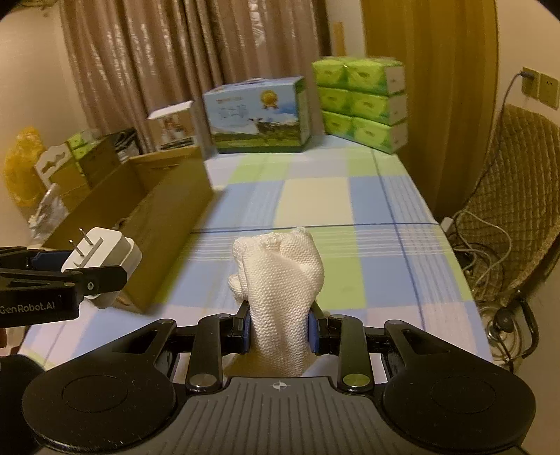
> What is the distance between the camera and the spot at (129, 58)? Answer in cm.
120.0
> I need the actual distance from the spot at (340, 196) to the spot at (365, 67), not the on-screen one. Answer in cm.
35.1
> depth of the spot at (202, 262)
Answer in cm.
44.1
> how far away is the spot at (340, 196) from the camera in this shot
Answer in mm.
525
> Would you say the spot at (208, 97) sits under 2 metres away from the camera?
Yes
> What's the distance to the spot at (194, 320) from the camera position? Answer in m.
0.351
